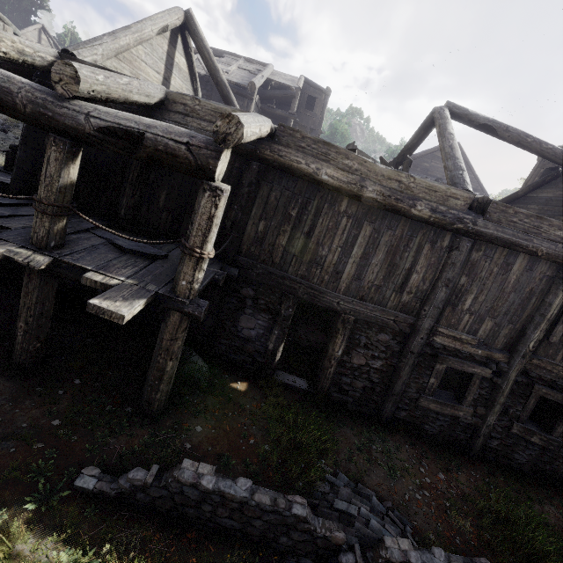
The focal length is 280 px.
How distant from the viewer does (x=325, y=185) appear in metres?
5.92

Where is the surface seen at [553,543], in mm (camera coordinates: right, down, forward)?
(5195, 4993, 5371)

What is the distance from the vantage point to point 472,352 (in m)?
6.67

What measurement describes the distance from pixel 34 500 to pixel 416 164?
87.2ft

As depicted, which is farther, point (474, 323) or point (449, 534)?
point (474, 323)

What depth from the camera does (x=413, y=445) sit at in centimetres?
691

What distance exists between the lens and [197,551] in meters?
3.58

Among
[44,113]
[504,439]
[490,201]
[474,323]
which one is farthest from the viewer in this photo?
[504,439]

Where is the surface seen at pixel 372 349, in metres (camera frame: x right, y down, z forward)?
(2.19, 1.64, 6.78)

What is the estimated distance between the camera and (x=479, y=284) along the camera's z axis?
6254 millimetres

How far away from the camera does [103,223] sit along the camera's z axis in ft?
19.7

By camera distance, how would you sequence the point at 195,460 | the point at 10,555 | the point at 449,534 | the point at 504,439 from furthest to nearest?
1. the point at 504,439
2. the point at 449,534
3. the point at 195,460
4. the point at 10,555

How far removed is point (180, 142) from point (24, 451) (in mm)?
4704

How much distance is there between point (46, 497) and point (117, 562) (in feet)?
4.08

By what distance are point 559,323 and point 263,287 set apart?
670 centimetres

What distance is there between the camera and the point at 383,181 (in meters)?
5.88

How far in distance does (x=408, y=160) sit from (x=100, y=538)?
1112 centimetres

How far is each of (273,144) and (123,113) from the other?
2.77 meters

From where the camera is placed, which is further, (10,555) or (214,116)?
(214,116)

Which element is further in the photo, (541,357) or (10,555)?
(541,357)

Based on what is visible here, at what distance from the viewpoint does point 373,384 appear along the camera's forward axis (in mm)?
7047

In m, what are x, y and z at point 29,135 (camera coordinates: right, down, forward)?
(-5.34, -3.10, 5.96)

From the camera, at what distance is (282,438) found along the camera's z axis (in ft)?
17.8
